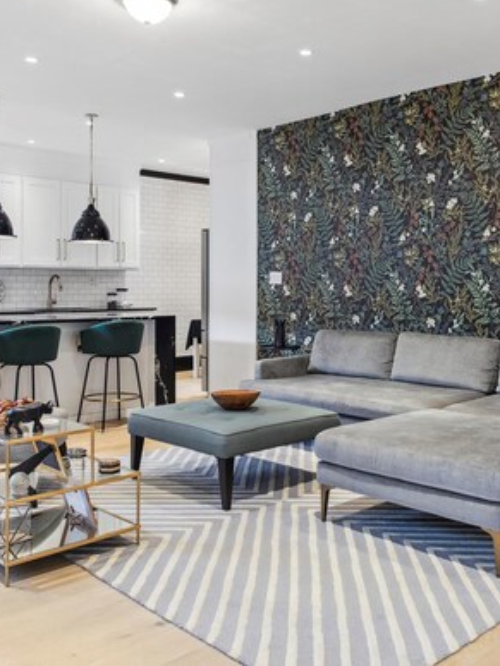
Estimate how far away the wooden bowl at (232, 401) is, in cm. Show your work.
Edges: (210, 396), (259, 396)
True size ≈ 28.6 cm
Size in pixels = 259 − 210 = 49 px
Focal length ≈ 730 px
Distance = focal length × true size ÷ size in pixels = 730 × 28.6 ÷ 49 = 426.1 cm
